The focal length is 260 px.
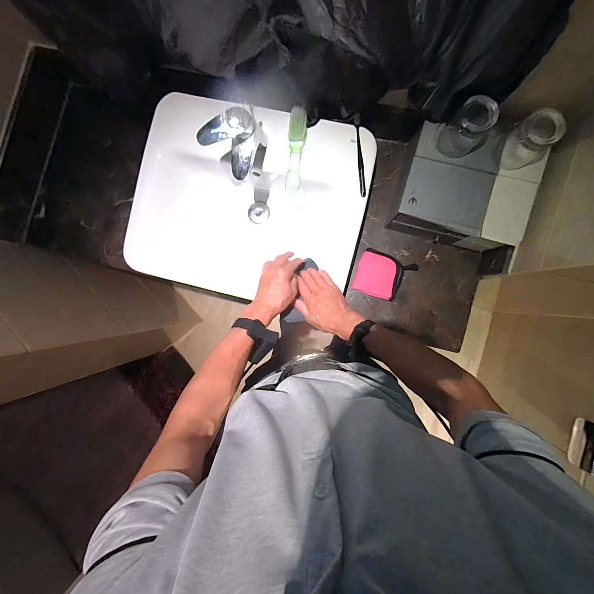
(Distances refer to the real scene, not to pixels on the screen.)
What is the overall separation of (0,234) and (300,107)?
32.76 inches

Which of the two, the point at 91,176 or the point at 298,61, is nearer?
the point at 298,61

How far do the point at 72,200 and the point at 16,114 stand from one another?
21.7cm

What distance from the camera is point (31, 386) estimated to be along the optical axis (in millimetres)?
725

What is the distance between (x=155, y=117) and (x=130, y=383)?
3.818 feet

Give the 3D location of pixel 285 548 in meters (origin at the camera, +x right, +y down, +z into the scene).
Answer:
(-0.007, 0.159, 0.166)

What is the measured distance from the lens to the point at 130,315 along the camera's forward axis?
1.067 m

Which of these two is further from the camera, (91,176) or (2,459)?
(2,459)

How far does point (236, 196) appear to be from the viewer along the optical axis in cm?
71.1

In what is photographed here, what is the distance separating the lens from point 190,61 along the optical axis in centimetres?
50.7

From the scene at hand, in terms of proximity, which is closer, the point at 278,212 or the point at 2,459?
the point at 278,212

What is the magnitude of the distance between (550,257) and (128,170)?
978mm

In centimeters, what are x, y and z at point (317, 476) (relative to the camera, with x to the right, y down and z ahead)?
(1.7, 14.3, 20.9)

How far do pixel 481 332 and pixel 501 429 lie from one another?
116.8 centimetres

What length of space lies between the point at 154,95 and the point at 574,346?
140.1 cm

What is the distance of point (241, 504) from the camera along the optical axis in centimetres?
20.6

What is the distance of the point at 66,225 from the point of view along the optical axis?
76.1 centimetres

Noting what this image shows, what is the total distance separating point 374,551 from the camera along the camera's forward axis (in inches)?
6.09

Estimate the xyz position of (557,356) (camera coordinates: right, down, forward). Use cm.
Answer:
(88.0, 20.1, 88.8)

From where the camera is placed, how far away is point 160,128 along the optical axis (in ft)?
2.037

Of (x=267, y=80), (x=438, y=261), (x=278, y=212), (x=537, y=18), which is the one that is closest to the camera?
(x=537, y=18)

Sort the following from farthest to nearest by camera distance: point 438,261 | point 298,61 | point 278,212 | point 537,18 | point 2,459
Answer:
point 2,459
point 278,212
point 438,261
point 298,61
point 537,18

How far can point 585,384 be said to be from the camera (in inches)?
31.00
